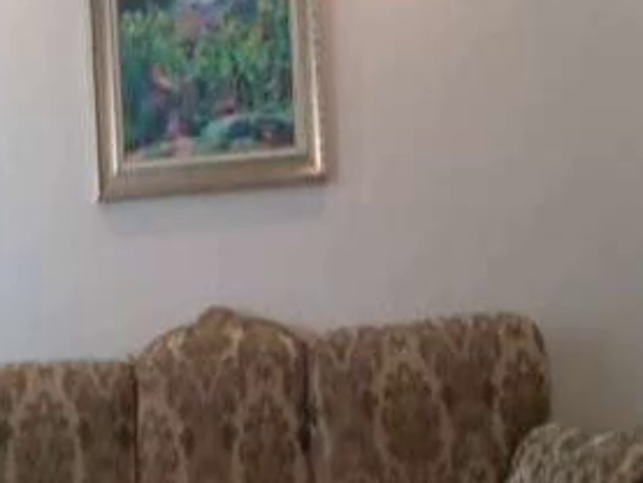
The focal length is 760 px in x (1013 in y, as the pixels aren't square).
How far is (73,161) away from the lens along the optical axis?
2585 mm

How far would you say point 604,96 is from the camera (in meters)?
2.839

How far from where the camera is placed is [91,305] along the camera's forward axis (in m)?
2.536

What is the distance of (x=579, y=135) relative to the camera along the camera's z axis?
9.219ft

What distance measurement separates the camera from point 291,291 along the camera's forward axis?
262.6 cm

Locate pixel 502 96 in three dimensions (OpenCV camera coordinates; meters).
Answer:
(0.643, -0.384, 2.794)

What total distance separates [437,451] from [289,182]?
0.882 metres

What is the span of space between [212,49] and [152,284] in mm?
652

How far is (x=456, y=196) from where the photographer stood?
2.731m

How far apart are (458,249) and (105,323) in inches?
49.05

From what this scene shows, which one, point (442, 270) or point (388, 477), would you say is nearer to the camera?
point (388, 477)

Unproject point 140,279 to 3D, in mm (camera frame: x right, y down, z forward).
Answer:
(-626, 100, 2568)

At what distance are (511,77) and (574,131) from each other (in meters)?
0.268

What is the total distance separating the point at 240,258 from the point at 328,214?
13.02 inches

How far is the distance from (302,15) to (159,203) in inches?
27.88

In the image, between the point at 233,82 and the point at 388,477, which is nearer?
the point at 388,477

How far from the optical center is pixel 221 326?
7.878ft

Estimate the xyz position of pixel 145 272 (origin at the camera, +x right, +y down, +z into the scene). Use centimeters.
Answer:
(-61.1, 8.3, 257.4)

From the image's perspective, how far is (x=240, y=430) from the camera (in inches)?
88.32

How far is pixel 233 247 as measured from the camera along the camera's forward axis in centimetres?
262.3

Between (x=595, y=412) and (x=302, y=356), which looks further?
(x=595, y=412)
